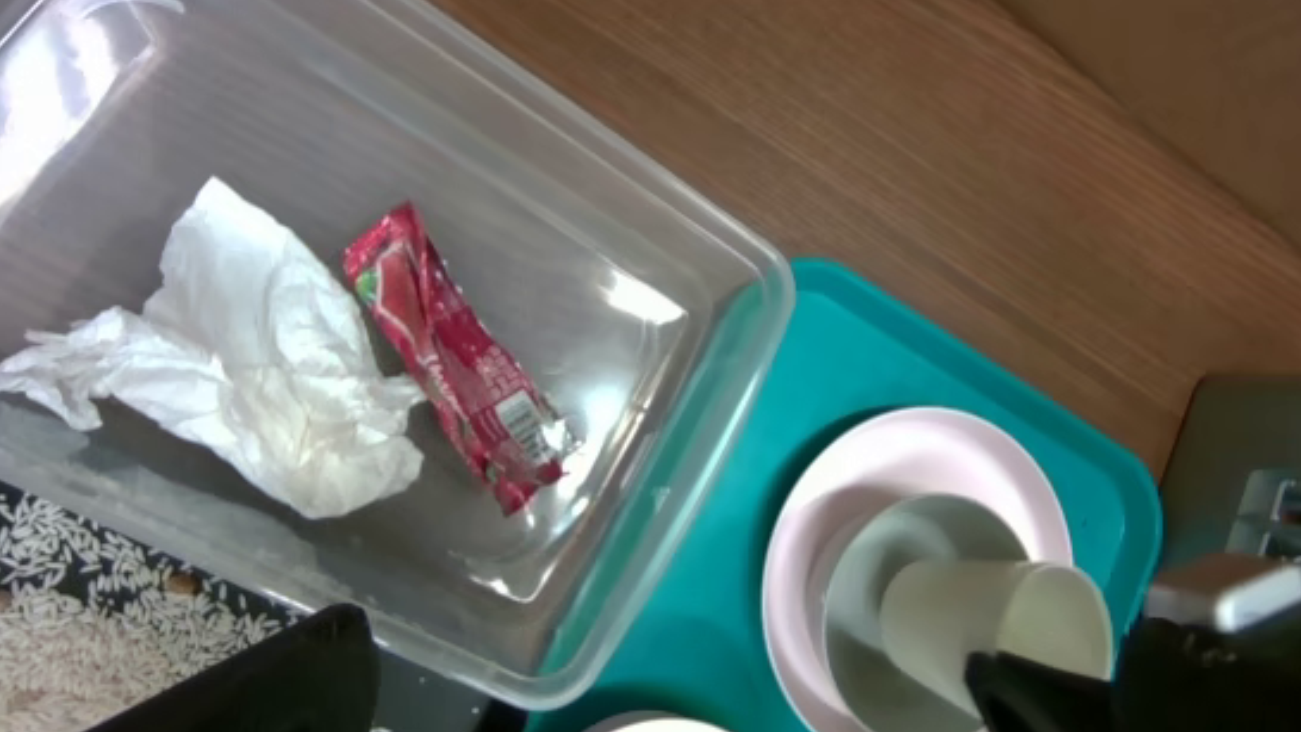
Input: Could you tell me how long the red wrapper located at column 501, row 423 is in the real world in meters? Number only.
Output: 0.129
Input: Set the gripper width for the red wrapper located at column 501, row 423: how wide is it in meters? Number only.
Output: 0.036
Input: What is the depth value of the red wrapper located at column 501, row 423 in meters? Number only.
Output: 0.341
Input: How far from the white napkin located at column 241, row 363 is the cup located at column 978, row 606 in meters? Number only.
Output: 0.306
